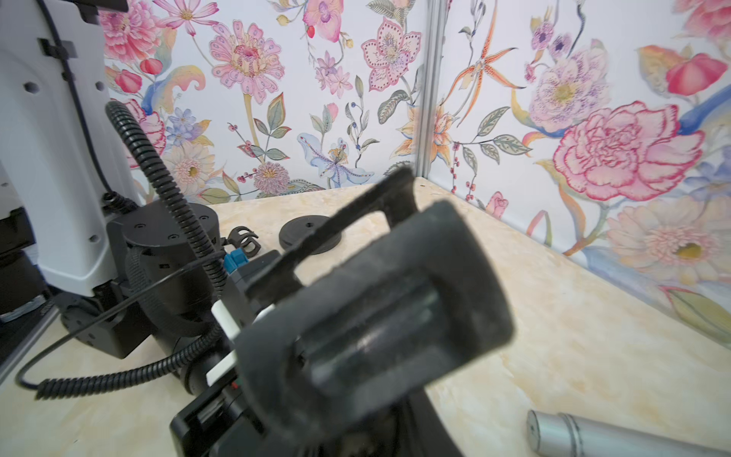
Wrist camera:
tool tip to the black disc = 394 millimeters.
